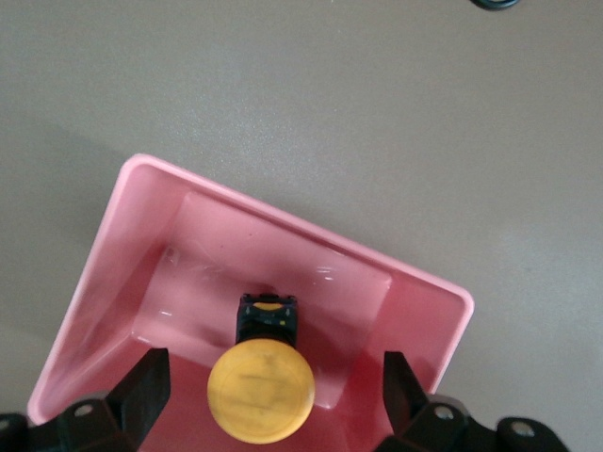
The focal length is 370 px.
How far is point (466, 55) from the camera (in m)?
0.21
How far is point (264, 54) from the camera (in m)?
0.20
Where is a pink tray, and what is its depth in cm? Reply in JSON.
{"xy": [113, 236], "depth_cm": 13.6}
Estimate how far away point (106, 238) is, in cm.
13.1
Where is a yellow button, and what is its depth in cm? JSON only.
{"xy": [262, 386], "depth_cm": 12.6}
